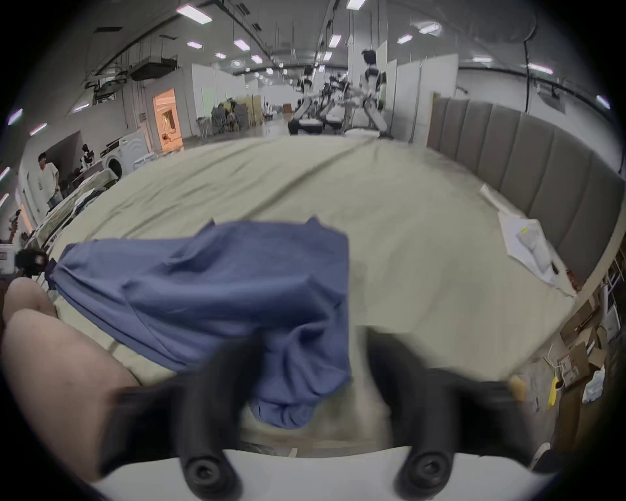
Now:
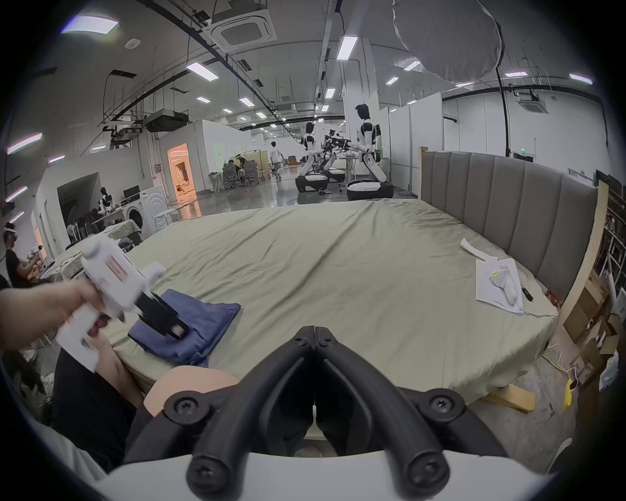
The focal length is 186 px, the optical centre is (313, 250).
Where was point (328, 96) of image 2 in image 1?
[332, 44]
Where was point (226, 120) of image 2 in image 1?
[218, 65]
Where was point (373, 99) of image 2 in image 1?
[382, 49]
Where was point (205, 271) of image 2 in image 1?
[158, 196]
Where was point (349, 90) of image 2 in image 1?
[356, 40]
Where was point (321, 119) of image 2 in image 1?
[322, 68]
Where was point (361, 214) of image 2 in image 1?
[360, 144]
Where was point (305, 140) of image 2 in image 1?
[302, 82]
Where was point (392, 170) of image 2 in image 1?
[393, 124]
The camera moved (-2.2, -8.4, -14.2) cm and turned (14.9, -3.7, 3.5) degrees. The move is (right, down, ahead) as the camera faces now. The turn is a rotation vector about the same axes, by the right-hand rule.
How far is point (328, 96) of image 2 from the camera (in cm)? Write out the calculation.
In image 1: (332, 44)
Lens distortion: too large to triangulate
Depth by eye ≈ 595.1 cm
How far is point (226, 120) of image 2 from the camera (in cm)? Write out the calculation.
In image 1: (218, 65)
Lens distortion: too large to triangulate
Depth by eye ≈ 669.7 cm
